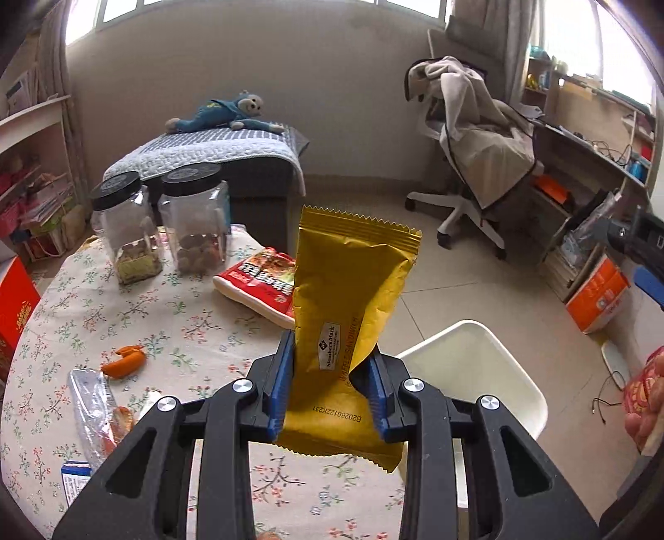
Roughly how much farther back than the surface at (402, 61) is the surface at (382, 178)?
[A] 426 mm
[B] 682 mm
A
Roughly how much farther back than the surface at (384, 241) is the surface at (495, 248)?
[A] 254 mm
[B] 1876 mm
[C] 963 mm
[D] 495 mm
C
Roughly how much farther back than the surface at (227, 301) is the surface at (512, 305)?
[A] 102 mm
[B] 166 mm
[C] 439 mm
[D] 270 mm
C
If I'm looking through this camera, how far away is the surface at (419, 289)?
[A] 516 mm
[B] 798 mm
B
